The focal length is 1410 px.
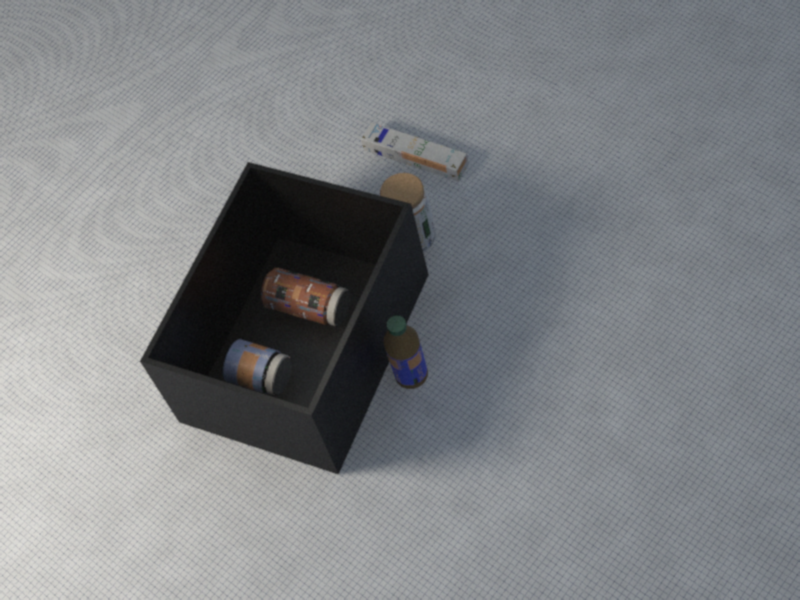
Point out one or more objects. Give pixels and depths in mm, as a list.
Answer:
- jar [305,297]: 2390 mm

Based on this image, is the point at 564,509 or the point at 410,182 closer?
the point at 564,509

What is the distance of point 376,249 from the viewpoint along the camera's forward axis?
2.436 metres

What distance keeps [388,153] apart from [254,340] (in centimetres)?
43.6

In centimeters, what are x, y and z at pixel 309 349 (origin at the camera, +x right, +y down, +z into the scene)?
(-15.5, 8.5, 241.6)

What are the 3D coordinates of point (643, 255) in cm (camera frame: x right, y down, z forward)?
(41.8, -7.6, 241.6)

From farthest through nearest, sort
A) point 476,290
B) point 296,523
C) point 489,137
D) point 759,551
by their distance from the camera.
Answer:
1. point 489,137
2. point 476,290
3. point 296,523
4. point 759,551

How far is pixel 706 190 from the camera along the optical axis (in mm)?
2465

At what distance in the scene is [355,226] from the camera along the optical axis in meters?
2.394

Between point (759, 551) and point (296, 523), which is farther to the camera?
point (296, 523)

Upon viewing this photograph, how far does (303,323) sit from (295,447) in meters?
0.271

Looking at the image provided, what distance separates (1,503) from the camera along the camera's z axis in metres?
2.355

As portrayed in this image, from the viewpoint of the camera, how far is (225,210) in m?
2.323

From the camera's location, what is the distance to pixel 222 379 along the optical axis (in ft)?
7.910

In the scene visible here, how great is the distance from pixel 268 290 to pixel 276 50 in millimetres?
604

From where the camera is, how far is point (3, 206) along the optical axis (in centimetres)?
268.2

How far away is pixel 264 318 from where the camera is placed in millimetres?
2462

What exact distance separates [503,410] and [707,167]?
589 mm
